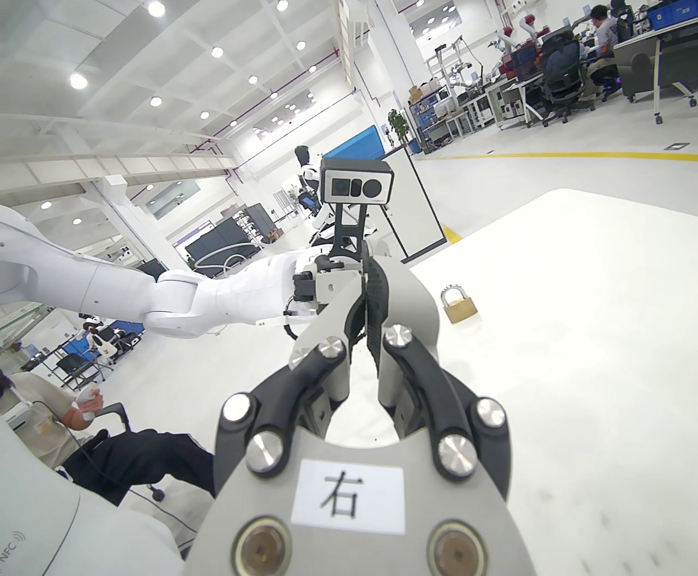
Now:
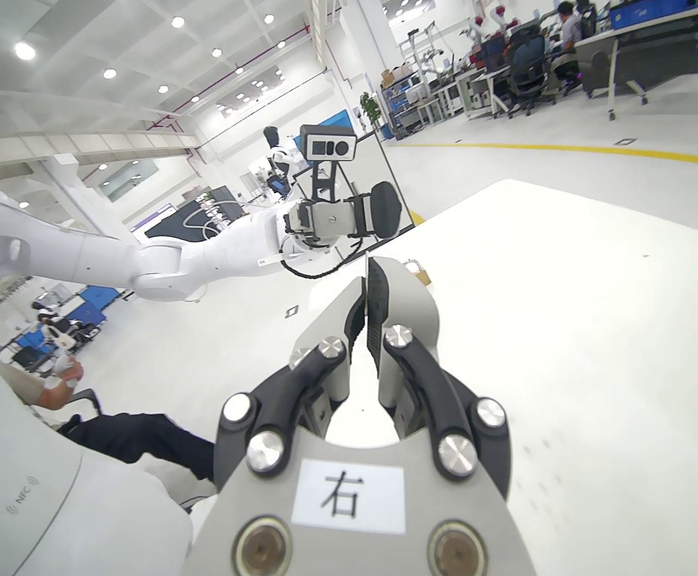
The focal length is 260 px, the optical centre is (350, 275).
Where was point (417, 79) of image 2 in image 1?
[446, 94]
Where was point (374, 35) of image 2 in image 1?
[402, 54]
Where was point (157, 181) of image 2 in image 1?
[199, 200]
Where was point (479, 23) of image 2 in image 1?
[508, 33]
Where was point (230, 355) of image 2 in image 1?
[258, 370]
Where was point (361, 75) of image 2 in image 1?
[389, 93]
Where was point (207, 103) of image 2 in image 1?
[244, 127]
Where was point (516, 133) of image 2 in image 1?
[552, 141]
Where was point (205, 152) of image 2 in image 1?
[242, 172]
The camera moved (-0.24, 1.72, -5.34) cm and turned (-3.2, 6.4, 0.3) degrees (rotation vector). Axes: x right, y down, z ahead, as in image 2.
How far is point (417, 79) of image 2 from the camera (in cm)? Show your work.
In image 1: (446, 94)
Lens distortion: too large to triangulate
Depth ≈ 544.1 cm
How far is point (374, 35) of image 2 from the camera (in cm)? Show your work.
In image 1: (402, 54)
Lens distortion: too large to triangulate
Depth ≈ 484.8 cm
